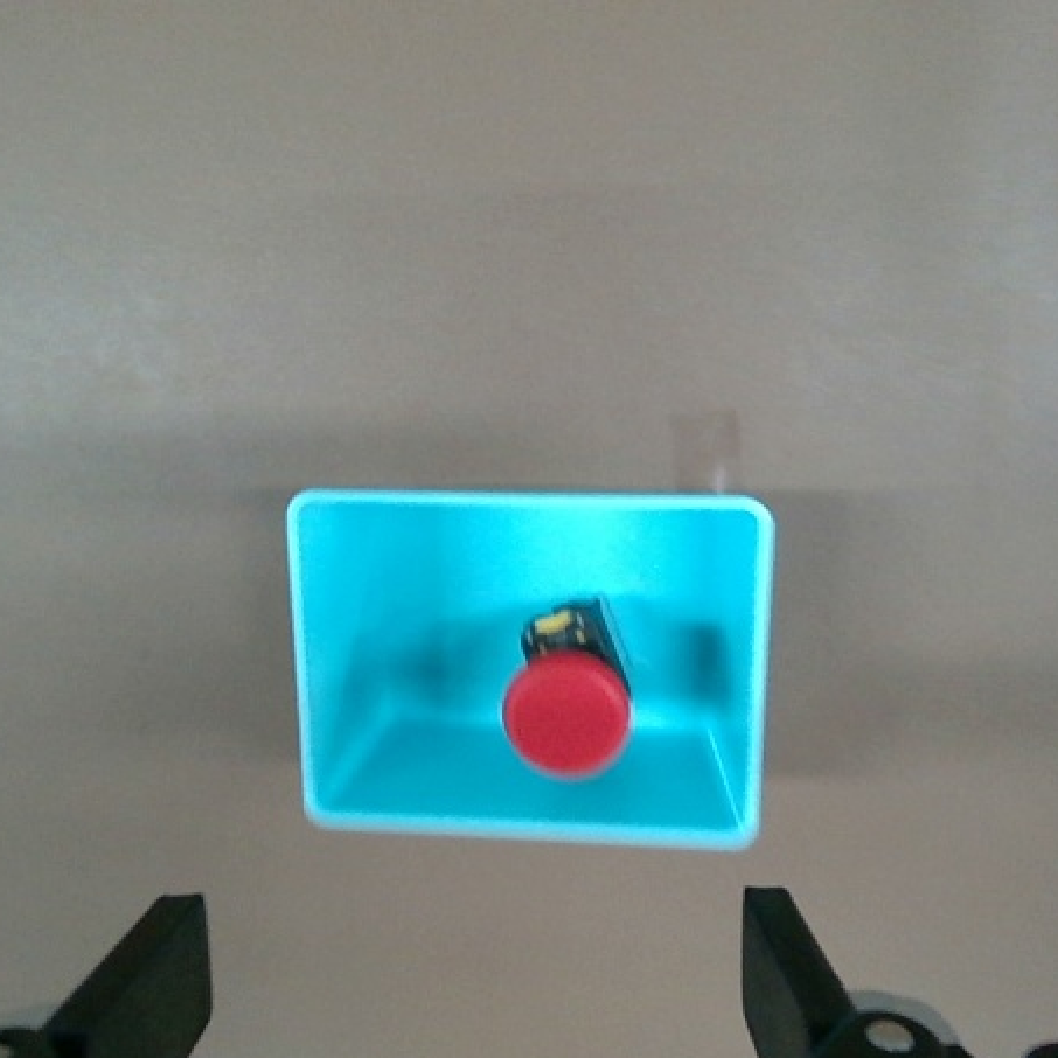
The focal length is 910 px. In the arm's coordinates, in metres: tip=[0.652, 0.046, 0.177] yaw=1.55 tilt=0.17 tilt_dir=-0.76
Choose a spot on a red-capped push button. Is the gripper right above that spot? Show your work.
Red-capped push button: at (561, 715)
Where the gripper would land: (544, 704)
Gap right in the image ≈ 0.005 m
Gap up in the image ≈ -0.003 m
Image right, in the arm's axes = (cos(yaw), sin(yaw)) = (cos(1.55), sin(1.55)) = (0.021, 1.000)
Image up, in the arm's axes = (-sin(yaw), cos(yaw)) = (-1.000, 0.021)
Move = gap right × image right + gap up × image up = 0.005 × (0.021, 1.000) + (-0.003) × (-1.000, 0.021) = (0.003, 0.005) m
New position = tip + move = (0.652, 0.046) + (0.003, 0.005) = (0.655, 0.051) m
Length of the move = √(0.003² + 0.005²) = 0.006 m
Lined up (within 0.02 m)? 0.006 < 0.02, so yes
